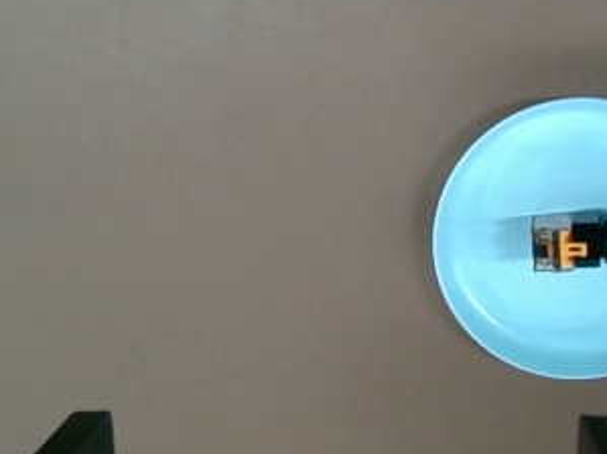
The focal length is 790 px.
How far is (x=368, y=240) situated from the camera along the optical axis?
20.92 inches

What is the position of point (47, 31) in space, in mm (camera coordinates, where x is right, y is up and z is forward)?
(-168, 131, 533)

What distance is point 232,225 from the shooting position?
54.5 centimetres

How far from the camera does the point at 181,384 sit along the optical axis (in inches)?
22.83

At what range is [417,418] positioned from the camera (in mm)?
557

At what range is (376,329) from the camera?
546mm

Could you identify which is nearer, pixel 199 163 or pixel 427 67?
pixel 427 67

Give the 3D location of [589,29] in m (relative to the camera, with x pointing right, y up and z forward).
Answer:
(0.181, 0.125, 0.473)

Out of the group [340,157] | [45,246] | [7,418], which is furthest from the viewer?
[7,418]

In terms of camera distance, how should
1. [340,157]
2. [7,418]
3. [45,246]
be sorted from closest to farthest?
1. [340,157]
2. [45,246]
3. [7,418]

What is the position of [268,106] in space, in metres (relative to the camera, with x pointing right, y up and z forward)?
(-0.022, 0.080, 0.520)

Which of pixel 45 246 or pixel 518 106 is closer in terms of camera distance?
pixel 518 106

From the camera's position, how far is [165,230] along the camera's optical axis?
0.554 metres

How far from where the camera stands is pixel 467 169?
1.629ft

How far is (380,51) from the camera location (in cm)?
49.9

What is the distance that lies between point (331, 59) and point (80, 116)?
6.89 inches

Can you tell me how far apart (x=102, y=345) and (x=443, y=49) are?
1.034ft

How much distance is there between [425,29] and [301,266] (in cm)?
18.0

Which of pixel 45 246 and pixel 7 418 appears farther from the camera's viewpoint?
pixel 7 418

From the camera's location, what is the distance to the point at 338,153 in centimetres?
52.0

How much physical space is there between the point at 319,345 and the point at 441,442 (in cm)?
11.0

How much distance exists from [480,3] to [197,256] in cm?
25.4

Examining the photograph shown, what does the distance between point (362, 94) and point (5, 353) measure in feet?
1.042
